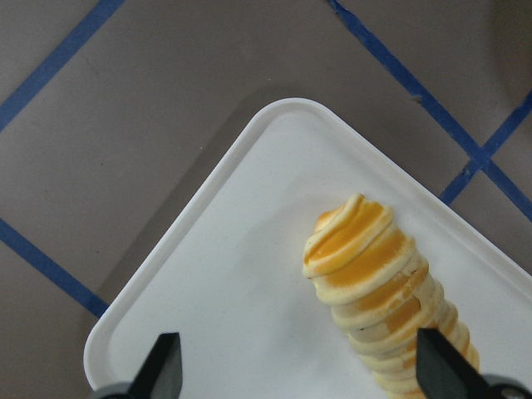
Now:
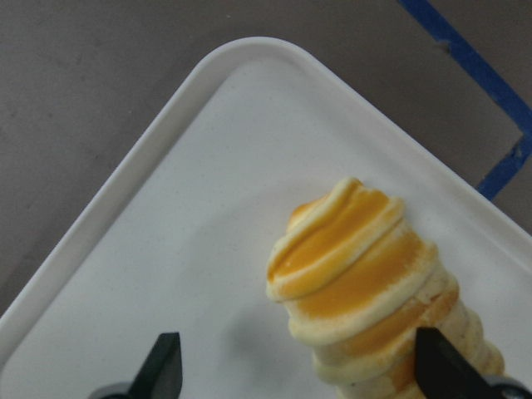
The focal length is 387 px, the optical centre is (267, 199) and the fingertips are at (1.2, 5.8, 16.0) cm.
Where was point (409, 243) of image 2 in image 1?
[397, 237]
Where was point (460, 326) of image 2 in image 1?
[430, 290]
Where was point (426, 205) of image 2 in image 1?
[405, 209]
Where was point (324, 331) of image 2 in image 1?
[343, 294]
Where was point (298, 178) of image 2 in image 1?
[319, 192]
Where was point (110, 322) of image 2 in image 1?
[190, 297]
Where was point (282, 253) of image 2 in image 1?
[315, 245]
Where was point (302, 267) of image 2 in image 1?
[329, 254]
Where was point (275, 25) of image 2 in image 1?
[301, 84]
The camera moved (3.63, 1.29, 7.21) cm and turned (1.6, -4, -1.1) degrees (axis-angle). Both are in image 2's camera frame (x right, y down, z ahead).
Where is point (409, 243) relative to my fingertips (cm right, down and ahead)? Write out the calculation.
Same point in image 1: (397, 237)
Lens distortion: small
With the camera's turn undone = (397, 237) rotated by (-1.6, 4, 1.1) degrees = (427, 252)
Parallax in x = 427 - 409 = 18 px
Pixels from centre = 427 - 267 = 160 px
Depth = (focal length · move right - pixels from centre · move ahead) / parallax = (387 · 3.63 - 160 · 7.21) / 18 = (1404.81 - 1153.6) / 18 = 251.21 / 18 = 14.0 cm
Right of the camera = (x - centre x) · depth / focal length = (409 - 267) · 14.0 / 387 = 5.1 cm
Down from the camera = (y - centre y) · depth / focal length = (243 - 199) · 14.0 / 387 = 1.6 cm
From the fingertips = (right, down, depth) - fingertips = (5.1, 1.6, 14.0) - (1.2, 5.8, 16.0) = (3.9, -4.2, -2.0) cm
Between the fingers? no
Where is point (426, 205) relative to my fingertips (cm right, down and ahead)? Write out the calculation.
Same point in image 1: (405, 209)
Lens distortion: small
With the camera's turn undone = (405, 209) rotated by (-1.6, 4, 1.1) degrees = (436, 223)
Parallax in y = 223 - 205 = 18 px
Pixels from centre = 223 - 199 = 24 px
Depth = (focal length · move down - pixels from centre · move ahead) / parallax = (387 · 1.29 - 24 · 7.21) / 18 = (499.23 - 173.04) / 18 = 326.19 / 18 = 18.1 cm
Right of the camera = (x - centre x) · depth / focal length = (426 - 267) · 18.1 / 387 = 7.4 cm
Down from the camera = (y - centre y) · depth / focal length = (205 - 199) · 18.1 / 387 = 0.3 cm
From the fingertips = (right, down, depth) - fingertips = (7.4, 0.3, 18.1) - (1.2, 5.8, 16.0) = (6.2, -5.5, 2.1) cm
Between the fingers? no
